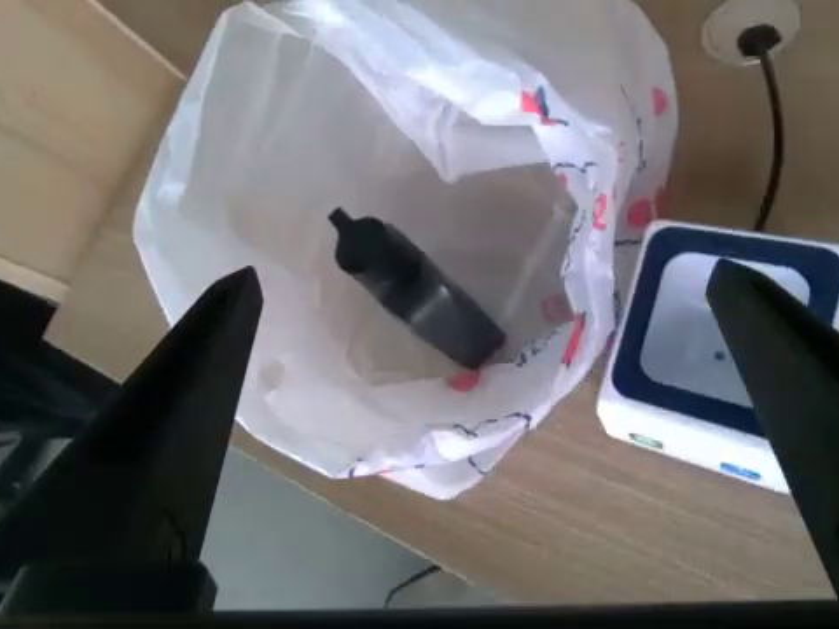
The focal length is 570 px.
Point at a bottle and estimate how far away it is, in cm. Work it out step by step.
Pixel: (378, 255)
Edge pixels: (388, 310), (431, 263)
Span in pixels = √((431 − 388)² + (310 − 263)²) = 64 px
Physical span ≈ 3.3 cm
Distance from the camera = focal length × physical span ÷ span in pixels = 570 × 3.3 ÷ 64 = 29.4 cm
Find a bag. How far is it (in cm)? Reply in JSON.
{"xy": [366, 116], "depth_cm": 40.6}
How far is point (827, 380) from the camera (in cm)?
8.6
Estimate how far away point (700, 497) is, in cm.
29.7
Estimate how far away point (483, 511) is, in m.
0.34
